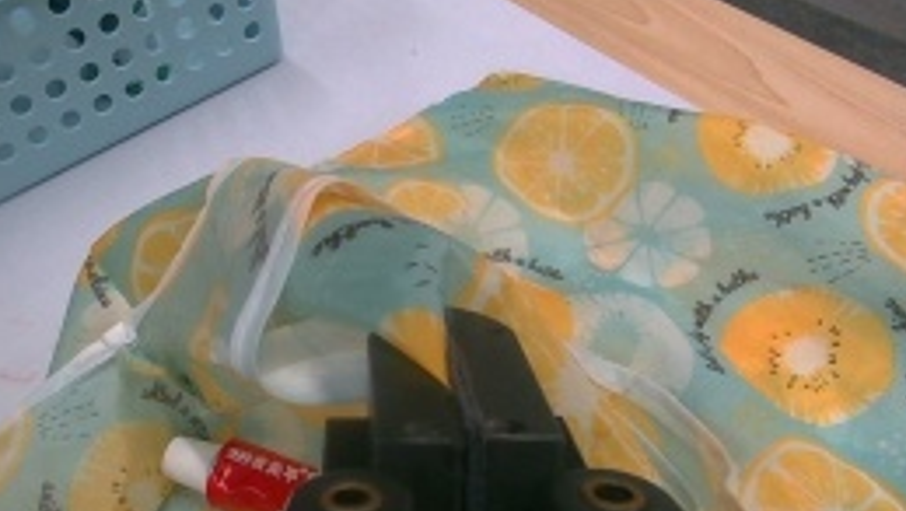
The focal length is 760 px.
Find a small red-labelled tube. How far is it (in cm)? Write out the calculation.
Position in the image: (239, 474)
Endpoints: (225, 510), (247, 443)
Span in the image = sqrt((247 - 225)**2 + (510 - 443)**2) = 71 px
Real span ~ 2.0 cm
Depth = focal length * real span / span in the image = 760 * 2.0 / 71 = 21.4 cm
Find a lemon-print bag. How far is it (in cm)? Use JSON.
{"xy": [816, 351], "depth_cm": 23.4}
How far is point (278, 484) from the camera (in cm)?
20.8
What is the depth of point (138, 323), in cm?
21.6
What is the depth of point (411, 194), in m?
0.272
